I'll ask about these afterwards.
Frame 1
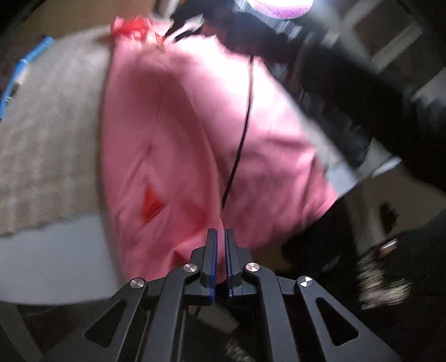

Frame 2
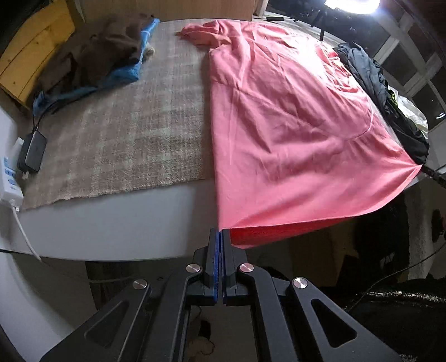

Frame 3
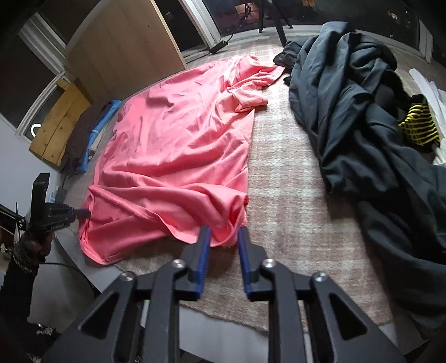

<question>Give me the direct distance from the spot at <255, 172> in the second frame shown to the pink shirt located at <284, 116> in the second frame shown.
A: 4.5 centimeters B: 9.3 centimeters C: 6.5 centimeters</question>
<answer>B</answer>
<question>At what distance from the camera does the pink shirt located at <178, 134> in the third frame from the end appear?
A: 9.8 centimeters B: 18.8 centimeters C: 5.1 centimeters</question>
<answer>B</answer>
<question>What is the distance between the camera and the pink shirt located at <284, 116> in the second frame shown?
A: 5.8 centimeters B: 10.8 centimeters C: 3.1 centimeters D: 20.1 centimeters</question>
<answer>D</answer>
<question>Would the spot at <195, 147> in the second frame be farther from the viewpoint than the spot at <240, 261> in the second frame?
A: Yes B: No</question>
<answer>A</answer>
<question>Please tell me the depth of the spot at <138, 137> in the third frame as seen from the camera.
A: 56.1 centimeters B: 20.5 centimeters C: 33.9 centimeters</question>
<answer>C</answer>
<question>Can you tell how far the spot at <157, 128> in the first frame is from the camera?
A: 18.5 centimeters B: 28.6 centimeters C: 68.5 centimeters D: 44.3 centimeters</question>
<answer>A</answer>
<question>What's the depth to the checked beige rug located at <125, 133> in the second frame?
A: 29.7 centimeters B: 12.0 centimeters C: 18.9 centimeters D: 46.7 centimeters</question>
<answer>C</answer>
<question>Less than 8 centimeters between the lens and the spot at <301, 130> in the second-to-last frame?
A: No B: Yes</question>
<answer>A</answer>
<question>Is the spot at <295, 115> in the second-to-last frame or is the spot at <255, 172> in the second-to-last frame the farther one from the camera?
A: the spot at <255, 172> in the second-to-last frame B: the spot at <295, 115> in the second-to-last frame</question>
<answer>B</answer>
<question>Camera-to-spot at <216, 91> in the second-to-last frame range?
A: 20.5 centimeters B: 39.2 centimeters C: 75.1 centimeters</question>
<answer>A</answer>
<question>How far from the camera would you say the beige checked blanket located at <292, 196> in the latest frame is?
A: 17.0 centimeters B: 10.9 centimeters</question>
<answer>A</answer>
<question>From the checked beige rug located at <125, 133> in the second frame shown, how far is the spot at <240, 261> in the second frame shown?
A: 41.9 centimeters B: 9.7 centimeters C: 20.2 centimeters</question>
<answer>C</answer>
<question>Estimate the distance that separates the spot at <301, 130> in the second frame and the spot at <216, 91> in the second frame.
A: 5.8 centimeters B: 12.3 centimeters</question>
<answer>B</answer>
